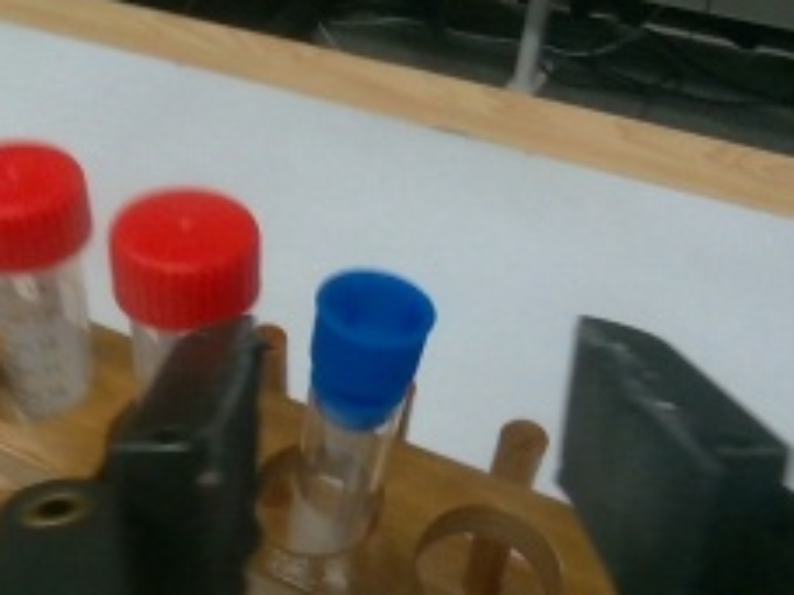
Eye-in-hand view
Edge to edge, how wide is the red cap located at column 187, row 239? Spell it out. Two centimetres.
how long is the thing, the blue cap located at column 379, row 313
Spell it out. Two centimetres.
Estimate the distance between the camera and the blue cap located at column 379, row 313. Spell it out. Ten centimetres.
